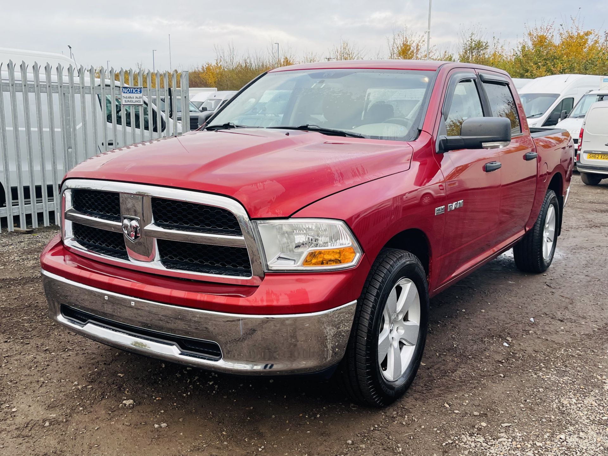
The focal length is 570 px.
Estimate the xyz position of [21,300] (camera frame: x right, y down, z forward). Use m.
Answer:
(-2.23, 0.57, 4.48)

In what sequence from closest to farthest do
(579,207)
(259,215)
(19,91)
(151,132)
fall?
(259,215) < (19,91) < (151,132) < (579,207)

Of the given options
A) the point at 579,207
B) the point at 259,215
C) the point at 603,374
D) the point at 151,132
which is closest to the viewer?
the point at 259,215

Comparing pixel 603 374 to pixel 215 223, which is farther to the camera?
pixel 603 374

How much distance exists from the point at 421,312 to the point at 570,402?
0.92m

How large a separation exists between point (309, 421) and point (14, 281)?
3.36 metres

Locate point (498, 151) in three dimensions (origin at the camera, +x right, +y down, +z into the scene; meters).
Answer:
(1.39, -0.54, 4.06)

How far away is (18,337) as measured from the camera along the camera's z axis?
3.77 metres

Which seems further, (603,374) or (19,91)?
(19,91)

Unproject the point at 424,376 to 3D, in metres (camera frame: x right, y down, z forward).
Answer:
(0.71, 0.88, 3.35)

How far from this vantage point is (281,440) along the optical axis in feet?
8.78

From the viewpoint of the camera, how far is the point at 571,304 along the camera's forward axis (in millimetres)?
4703

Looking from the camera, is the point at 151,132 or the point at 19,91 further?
the point at 151,132

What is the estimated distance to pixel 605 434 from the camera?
276 cm

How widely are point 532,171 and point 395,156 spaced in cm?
218

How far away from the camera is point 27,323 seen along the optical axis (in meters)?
4.02

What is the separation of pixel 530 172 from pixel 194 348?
10.9 feet

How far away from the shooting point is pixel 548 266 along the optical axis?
5691 mm

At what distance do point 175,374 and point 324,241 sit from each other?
4.73 ft

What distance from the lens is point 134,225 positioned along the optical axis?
2557 mm

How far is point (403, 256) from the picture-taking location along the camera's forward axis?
2.85 m

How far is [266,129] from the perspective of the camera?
361cm

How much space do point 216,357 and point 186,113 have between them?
6551mm
